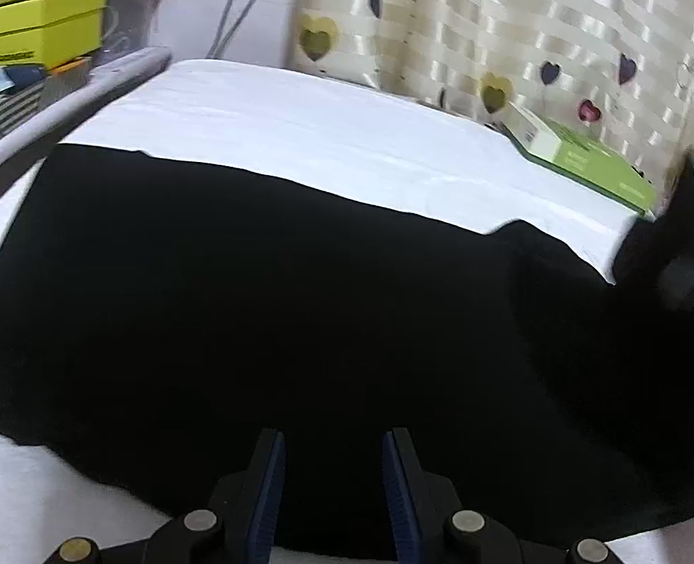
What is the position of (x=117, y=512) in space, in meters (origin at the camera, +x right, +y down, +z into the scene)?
(-0.076, 0.074, 0.108)

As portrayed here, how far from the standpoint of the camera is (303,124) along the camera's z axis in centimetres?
38.0

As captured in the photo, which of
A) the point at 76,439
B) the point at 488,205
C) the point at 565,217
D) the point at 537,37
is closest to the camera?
the point at 76,439

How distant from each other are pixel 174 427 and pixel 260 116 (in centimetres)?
32.4

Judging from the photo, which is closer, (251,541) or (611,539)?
(251,541)

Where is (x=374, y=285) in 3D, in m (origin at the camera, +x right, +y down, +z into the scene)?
(0.013, 0.002, 0.198)

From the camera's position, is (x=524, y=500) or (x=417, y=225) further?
(x=417, y=225)

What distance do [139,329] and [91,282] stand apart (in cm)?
3.1

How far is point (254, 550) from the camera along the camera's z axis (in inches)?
2.64

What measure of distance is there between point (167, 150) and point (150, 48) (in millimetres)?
477

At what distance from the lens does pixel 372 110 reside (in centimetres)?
46.9

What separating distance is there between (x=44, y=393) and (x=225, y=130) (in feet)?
0.902

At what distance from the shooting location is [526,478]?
150 mm

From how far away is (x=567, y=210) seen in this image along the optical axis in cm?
41.6

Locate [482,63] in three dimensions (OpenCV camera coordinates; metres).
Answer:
(0.229, -0.375, 0.622)

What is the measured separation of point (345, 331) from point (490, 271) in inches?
4.34

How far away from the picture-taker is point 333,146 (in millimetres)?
354

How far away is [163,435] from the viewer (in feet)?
0.398

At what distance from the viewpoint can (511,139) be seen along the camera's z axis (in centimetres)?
55.7

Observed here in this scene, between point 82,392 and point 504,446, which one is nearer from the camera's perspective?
point 82,392

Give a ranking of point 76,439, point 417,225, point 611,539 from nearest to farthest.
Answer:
point 76,439, point 611,539, point 417,225

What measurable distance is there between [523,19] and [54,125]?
2.232 feet

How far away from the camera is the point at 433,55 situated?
55.8 cm
